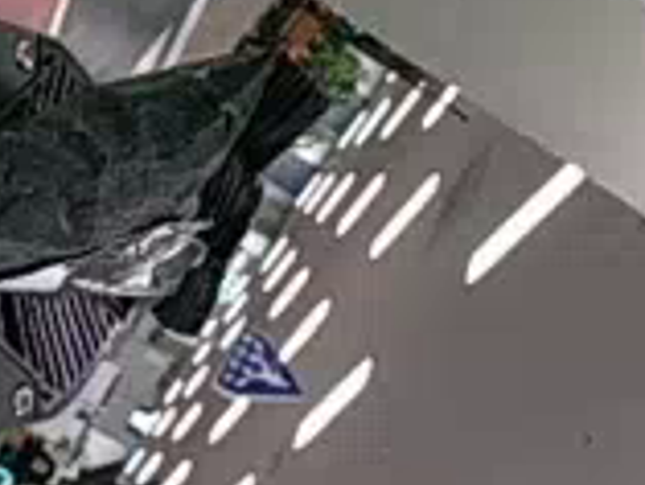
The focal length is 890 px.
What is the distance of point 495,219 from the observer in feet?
18.85

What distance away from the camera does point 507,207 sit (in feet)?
18.56

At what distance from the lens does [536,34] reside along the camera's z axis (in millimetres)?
2448

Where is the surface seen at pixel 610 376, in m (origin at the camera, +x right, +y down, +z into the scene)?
(1.106, 0.513, 3.323)

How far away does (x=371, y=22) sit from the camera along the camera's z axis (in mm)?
2585

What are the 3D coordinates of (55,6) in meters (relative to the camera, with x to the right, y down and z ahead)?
(-1.247, -1.121, 4.321)

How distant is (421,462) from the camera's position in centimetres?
462.0

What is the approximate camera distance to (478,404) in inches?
171.16

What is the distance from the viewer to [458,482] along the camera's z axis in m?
4.07

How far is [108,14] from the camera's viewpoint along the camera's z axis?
4698 mm

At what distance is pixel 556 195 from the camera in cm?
496.9

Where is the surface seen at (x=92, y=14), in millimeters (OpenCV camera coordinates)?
(-1105, -1115, 4438)
